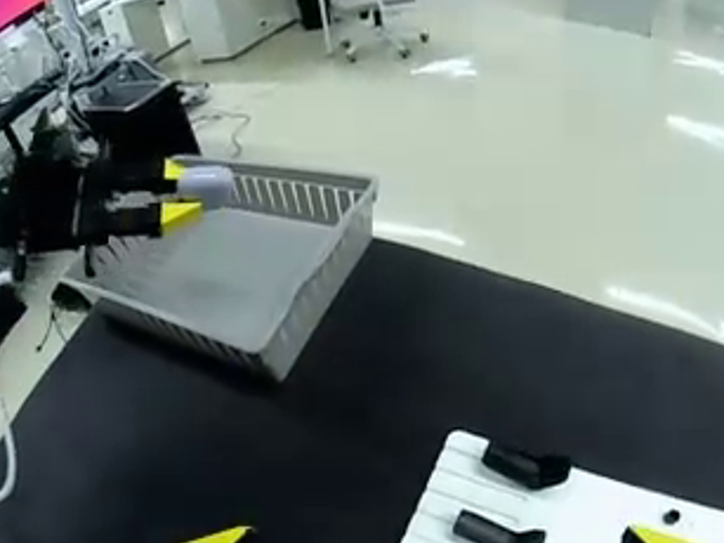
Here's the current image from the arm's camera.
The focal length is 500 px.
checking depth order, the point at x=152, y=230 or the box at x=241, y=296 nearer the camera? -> The point at x=152, y=230.
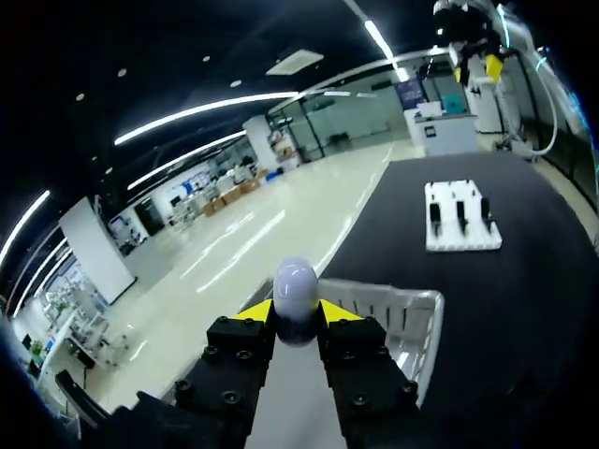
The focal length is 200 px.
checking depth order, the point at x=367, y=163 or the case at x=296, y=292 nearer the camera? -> The case at x=296, y=292.
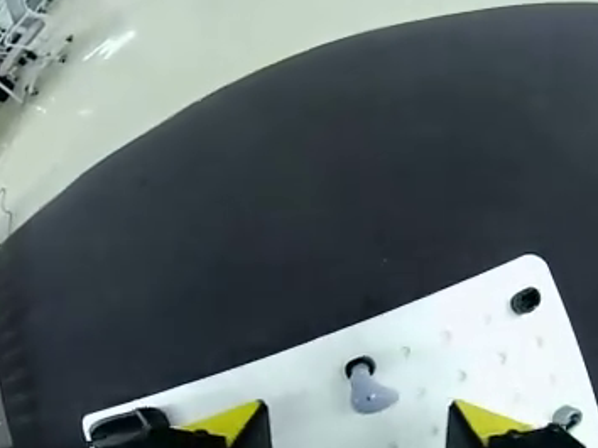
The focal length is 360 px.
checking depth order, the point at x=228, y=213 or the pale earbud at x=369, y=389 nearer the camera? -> The pale earbud at x=369, y=389.
